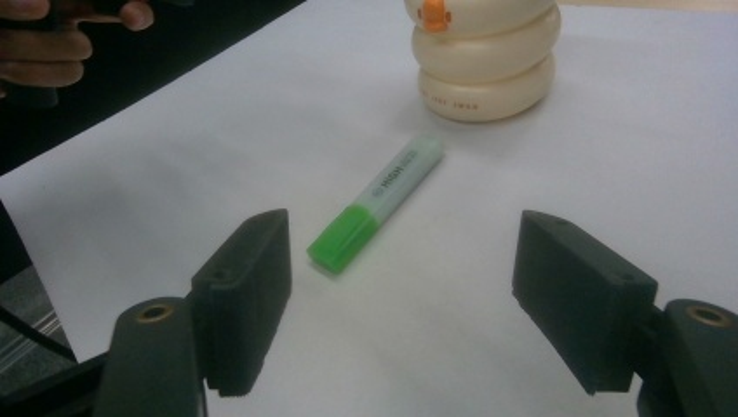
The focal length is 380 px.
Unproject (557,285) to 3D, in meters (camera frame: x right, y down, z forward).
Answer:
(0.041, 0.017, 0.082)

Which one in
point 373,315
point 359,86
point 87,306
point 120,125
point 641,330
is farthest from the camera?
point 120,125

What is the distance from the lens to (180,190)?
12.25 inches

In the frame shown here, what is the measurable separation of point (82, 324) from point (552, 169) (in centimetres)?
31.0

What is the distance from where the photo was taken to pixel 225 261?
7.4cm

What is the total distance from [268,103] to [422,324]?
28.4cm

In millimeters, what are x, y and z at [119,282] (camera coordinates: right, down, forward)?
(-168, 50, 254)

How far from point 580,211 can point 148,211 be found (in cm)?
30.8

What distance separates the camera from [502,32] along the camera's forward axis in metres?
0.231

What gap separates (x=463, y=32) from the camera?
0.760 feet

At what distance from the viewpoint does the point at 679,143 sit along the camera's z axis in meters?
0.226

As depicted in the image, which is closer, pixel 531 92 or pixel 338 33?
pixel 531 92

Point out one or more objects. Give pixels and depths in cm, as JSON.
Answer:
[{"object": "cream duck cup", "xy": [484, 59], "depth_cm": 24.1}, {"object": "green marker", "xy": [375, 202], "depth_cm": 23.0}]

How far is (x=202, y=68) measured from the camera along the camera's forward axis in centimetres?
48.8

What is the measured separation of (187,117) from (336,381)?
13.32 inches

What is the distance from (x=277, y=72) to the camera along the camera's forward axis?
1.403ft

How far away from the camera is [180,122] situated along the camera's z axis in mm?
396

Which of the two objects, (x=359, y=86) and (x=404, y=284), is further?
(x=359, y=86)
